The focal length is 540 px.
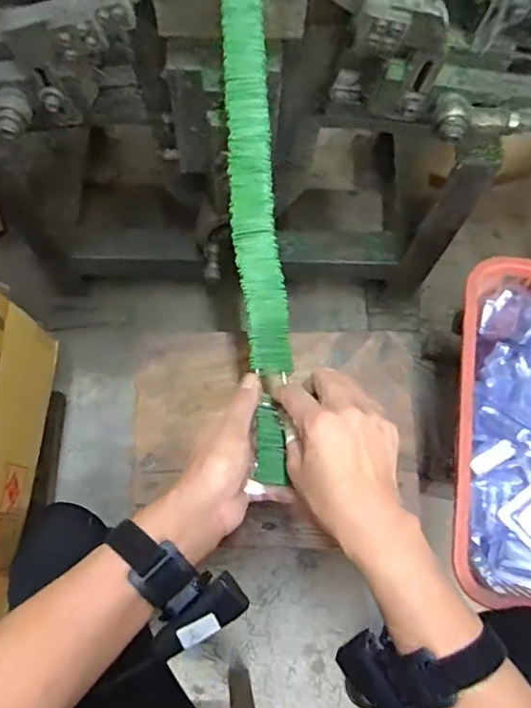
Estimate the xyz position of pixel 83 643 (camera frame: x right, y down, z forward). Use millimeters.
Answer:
(-111, 178, 310)

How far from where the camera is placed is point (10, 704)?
28.7 cm

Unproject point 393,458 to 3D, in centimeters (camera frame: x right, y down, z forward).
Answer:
(8.7, 7.3, 36.9)

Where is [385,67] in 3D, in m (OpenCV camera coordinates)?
(0.129, -0.310, 0.620)

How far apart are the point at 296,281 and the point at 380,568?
830mm

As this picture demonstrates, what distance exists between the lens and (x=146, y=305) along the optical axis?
117.6 cm

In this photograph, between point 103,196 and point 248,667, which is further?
point 103,196

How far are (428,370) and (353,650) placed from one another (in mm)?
844

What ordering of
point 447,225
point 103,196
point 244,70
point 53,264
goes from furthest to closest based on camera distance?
point 103,196 → point 53,264 → point 447,225 → point 244,70

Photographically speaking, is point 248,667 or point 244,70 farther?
point 248,667

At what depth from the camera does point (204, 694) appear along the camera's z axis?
3.060 ft

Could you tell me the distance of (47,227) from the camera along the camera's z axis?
1.012 m

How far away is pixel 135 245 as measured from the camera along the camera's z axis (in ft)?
3.677

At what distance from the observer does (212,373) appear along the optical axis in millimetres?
641

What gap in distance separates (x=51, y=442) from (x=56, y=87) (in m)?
0.631

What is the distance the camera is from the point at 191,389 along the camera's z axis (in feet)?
2.072

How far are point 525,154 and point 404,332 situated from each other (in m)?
0.501

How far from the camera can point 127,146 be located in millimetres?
1307

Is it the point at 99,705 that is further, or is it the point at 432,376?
the point at 432,376

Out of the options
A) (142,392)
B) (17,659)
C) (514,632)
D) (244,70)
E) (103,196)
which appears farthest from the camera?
(103,196)

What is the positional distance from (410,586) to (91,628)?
0.659 feet

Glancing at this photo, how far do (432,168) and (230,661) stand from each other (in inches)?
39.52

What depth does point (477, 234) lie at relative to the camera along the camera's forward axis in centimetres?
128.9
